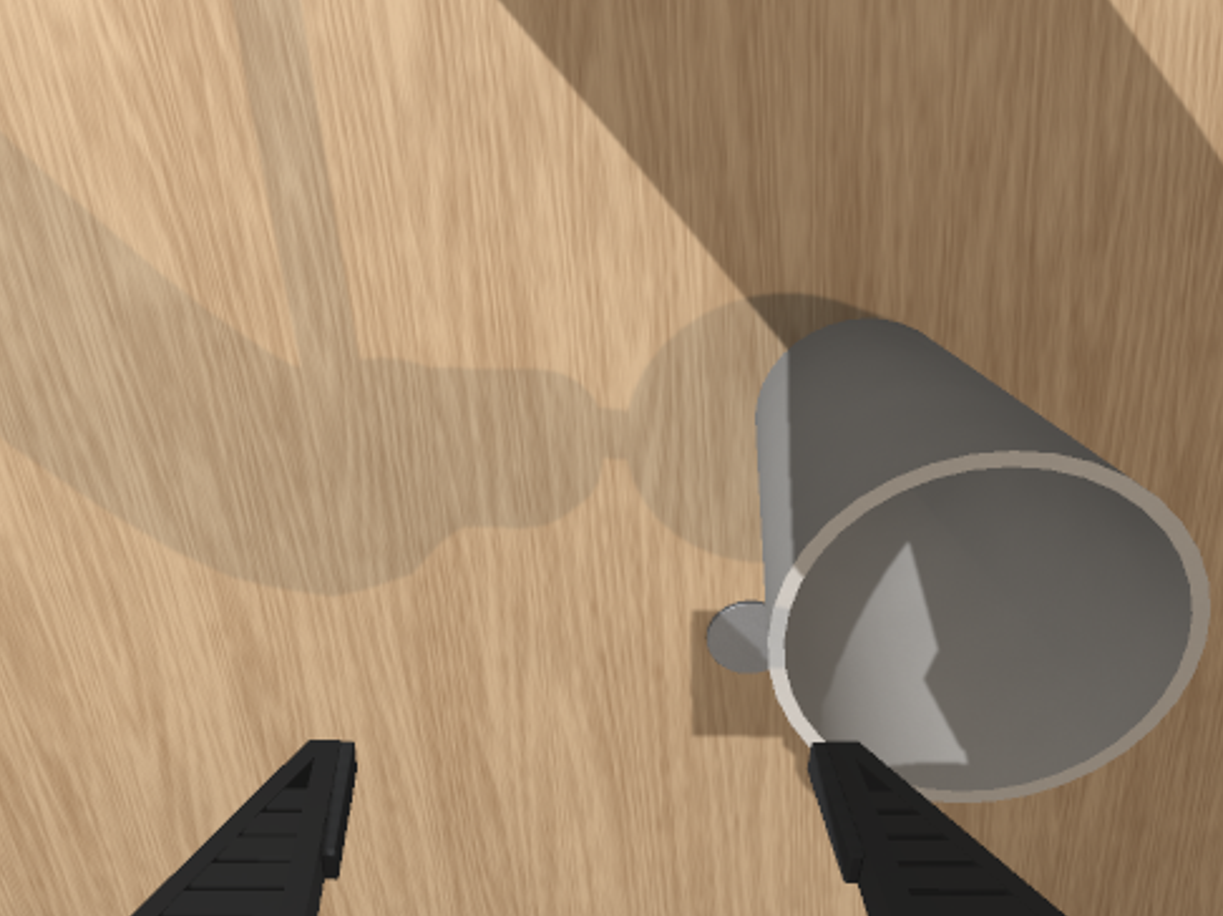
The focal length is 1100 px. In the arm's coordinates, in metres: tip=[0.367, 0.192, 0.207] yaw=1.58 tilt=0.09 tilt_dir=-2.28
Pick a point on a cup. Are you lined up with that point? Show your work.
Cup: pixel (960, 575)
Where the gripper would land: (586, 385)
Offset right in the picture ≈ 0.090 m
Offset up in the picture ≈ -0.029 m
Picture right, in the arm's axes = (cos(yaw), sin(yaw)) = (cos(1.58), sin(1.58)) = (-0.009, 1.000)
Picture up, in the arm's axes = (-sin(yaw), cos(yaw)) = (-1.000, -0.009)
Move = offset right × picture right + offset up × picture up = 0.090 × (-0.009, 1.000) + (-0.029) × (-1.000, -0.009) = (0.028, 0.090) m
New position = tip + move = (0.367, 0.192) + (0.028, 0.090) = (0.395, 0.282) m
Length of the move = √(0.028² + 0.090²) = 0.094 m
Lined up (within 0.02 m)? 0.094 ≥ 0.02, so no
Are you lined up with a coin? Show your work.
Coin: pixel (741, 637)
Where the gripper would land: (586, 385)
Offset right in the picture ≈ 0.047 m
Offset up in the picture ≈ -0.079 m
Picture right, in the arm's axes = (cos(yaw), sin(yaw)) = (cos(1.58), sin(1.58)) = (-0.009, 1.000)
Picture up, in the arm's axes = (-sin(yaw), cos(yaw)) = (-1.000, -0.009)
Move = offset right × picture right + offset up × picture up = 0.047 × (-0.009, 1.000) + (-0.079) × (-1.000, -0.009) = (0.079, 0.048) m
New position = tip + move = (0.367, 0.192) + (0.079, 0.048) = (0.446, 0.240) m
Length of the move = √(0.079² + 0.048²) = 0.092 m
Lined up (within 0.02 m)? 0.092 ≥ 0.02, so no
